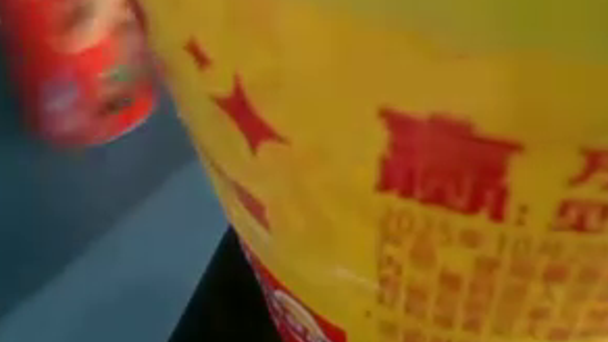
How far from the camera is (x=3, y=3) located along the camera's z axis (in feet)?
1.071

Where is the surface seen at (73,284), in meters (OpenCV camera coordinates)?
(-0.101, 0.050, 0.319)

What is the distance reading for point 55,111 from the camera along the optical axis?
364mm

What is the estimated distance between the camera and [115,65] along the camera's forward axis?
0.362 meters

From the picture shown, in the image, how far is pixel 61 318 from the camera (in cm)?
30.6

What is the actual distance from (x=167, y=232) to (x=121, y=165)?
0.051 m

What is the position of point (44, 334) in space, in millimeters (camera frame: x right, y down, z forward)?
(-107, 68, 300)

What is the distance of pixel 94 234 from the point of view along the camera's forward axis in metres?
0.339

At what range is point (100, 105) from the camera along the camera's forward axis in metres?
0.369

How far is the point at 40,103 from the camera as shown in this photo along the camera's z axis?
14.24 inches

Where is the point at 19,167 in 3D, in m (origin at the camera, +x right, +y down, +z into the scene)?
(-0.142, -0.002, 0.361)

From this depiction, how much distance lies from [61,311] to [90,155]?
0.314 feet

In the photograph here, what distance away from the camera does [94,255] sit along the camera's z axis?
1.084 ft

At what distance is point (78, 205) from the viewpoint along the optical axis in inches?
13.78
